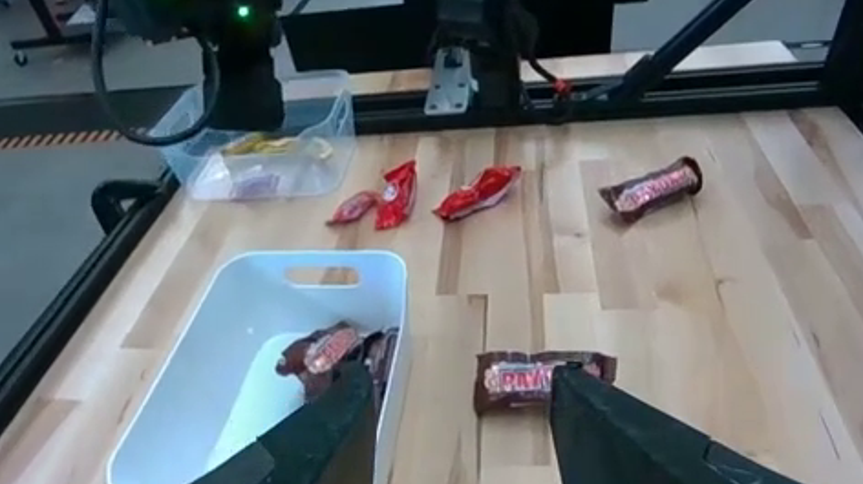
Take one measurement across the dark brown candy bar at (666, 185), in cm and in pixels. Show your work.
Actual size ≈ 8.9 cm
Edge pixels: (611, 207), (701, 172)
Size in the image = sqrt((701 - 611)^2 + (207 - 172)^2) = 97 px
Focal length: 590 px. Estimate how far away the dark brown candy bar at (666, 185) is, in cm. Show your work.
Distance from the camera = focal length * actual size / size in the image = 590 * 8.9 / 97 = 54.1 cm
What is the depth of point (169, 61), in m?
3.40
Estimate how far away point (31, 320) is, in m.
1.88
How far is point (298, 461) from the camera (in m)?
0.07
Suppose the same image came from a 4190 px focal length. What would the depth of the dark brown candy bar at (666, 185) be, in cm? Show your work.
Distance from the camera = focal length * actual size / size in the image = 4190 * 8.9 / 97 = 384.4 cm
